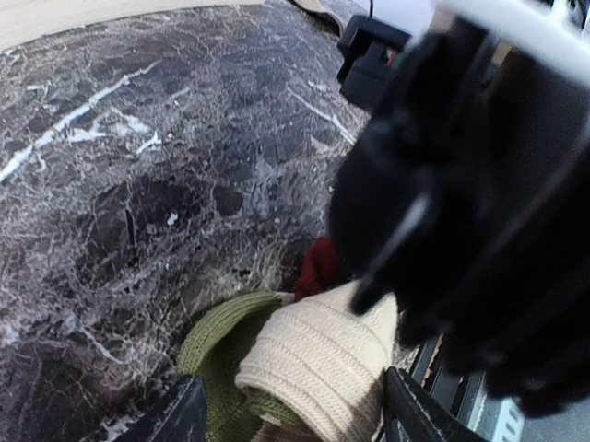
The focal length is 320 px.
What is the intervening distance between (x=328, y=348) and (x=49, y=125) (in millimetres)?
164

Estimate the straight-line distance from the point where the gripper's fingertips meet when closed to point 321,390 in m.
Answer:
0.018

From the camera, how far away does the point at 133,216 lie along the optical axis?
4.92 inches

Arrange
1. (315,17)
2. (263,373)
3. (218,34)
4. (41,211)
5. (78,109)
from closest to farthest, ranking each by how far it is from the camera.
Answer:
1. (263,373)
2. (41,211)
3. (78,109)
4. (218,34)
5. (315,17)

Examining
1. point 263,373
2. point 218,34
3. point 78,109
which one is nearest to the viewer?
point 263,373

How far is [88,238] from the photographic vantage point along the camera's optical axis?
11.1 centimetres

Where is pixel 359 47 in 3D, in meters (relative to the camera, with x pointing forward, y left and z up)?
(0.088, -0.023, 0.055)

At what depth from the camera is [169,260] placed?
12.3 centimetres

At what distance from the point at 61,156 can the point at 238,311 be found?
0.110m

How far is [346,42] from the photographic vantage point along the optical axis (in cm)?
8.7

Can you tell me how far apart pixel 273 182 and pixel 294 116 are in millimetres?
68

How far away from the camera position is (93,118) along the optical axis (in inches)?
5.49

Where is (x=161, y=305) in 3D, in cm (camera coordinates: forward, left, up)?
(11.3, 4.8, -3.2)

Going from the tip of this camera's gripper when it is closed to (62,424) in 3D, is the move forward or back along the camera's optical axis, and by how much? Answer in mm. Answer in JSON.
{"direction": "back", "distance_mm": 20}

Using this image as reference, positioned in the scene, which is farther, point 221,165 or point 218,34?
point 218,34

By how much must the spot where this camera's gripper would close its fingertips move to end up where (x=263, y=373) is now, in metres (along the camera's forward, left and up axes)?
(-0.010, 0.009, 0.011)

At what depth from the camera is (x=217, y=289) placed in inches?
4.97

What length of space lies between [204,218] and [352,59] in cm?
9.2

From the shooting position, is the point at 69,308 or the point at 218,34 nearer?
the point at 69,308

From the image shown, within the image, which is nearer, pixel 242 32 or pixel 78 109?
pixel 78 109

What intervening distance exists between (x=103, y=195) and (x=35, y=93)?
0.286 ft

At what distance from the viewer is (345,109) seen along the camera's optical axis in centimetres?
25.1

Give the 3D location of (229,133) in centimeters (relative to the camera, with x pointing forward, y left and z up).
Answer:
(17.6, 3.4, 5.2)

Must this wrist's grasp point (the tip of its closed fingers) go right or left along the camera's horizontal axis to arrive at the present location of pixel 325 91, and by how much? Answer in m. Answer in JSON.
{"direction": "right", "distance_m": 0.031}

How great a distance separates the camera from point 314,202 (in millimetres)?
177

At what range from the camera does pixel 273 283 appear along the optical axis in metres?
0.140

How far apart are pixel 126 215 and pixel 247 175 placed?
0.220 feet
